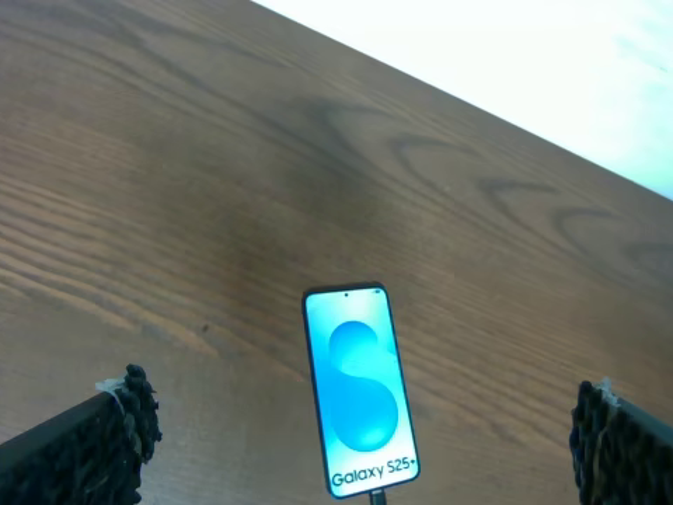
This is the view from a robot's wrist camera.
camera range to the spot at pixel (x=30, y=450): 6.9 centimetres
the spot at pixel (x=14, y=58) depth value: 39.1 centimetres
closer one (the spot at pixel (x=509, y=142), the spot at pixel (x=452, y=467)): the spot at pixel (x=452, y=467)
